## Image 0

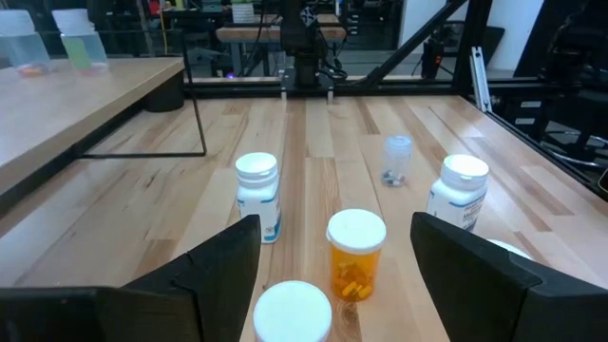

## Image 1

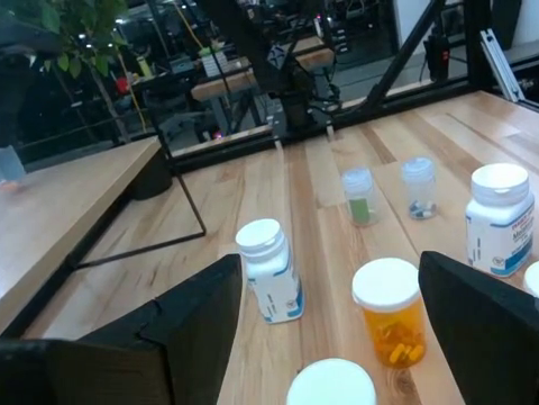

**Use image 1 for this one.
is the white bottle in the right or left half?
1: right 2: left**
1

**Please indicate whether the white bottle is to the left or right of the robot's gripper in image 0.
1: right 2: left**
1

